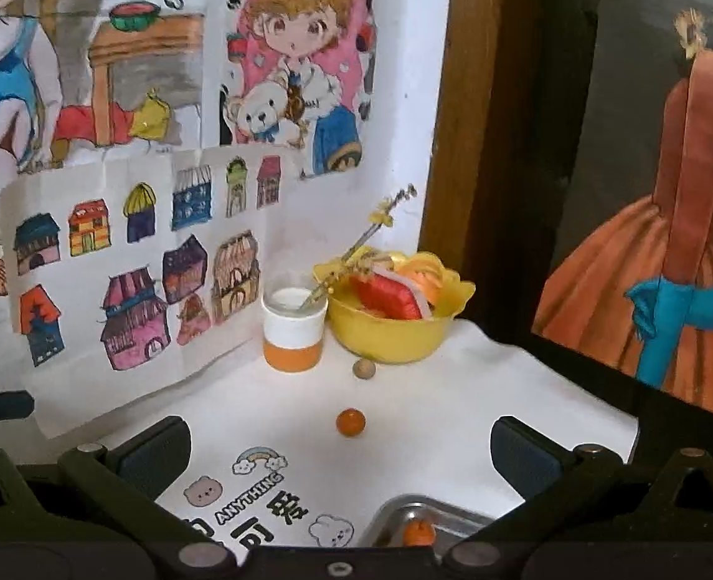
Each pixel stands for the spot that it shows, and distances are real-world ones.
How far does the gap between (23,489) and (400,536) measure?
0.400 metres

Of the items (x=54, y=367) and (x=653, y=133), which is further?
(x=653, y=133)

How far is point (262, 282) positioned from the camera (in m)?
0.584

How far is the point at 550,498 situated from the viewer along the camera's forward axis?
0.068 meters

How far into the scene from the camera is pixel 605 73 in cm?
65.7

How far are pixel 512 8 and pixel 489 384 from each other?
1.806 feet

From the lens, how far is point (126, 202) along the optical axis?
38.4 centimetres

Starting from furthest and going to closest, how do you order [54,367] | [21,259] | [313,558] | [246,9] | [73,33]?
[246,9], [54,367], [21,259], [73,33], [313,558]

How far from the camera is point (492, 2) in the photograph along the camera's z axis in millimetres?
543

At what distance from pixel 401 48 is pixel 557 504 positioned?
69.7 centimetres

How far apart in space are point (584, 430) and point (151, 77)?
64.2 cm

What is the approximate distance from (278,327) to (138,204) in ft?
0.777

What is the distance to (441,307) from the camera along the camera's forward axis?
2.151ft

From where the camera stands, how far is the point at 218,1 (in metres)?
0.382

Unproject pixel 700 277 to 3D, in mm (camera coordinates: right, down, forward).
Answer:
(617, -30, 669)

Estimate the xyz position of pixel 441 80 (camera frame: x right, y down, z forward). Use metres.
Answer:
(0.126, -0.310, 0.633)

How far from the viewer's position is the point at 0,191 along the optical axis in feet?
0.943

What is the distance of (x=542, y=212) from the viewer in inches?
32.38

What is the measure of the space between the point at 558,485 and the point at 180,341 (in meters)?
0.477

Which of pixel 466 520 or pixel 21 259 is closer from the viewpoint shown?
pixel 21 259

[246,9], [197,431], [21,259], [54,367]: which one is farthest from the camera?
[197,431]

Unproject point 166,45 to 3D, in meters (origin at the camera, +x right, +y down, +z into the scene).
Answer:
(-0.172, -0.227, 0.361)

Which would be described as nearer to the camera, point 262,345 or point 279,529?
point 279,529
